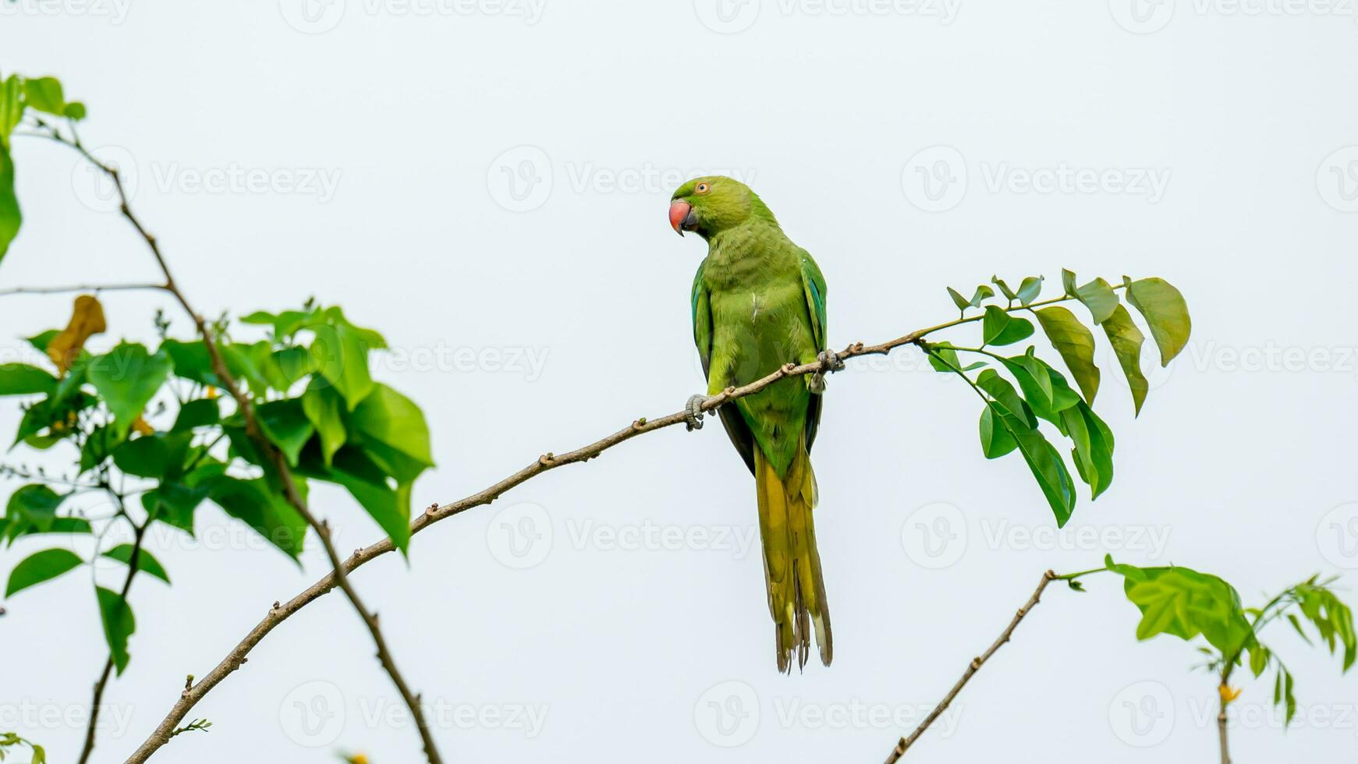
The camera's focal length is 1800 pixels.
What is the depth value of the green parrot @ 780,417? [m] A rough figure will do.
1.4 m

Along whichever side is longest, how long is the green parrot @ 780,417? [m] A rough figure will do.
0.4 m

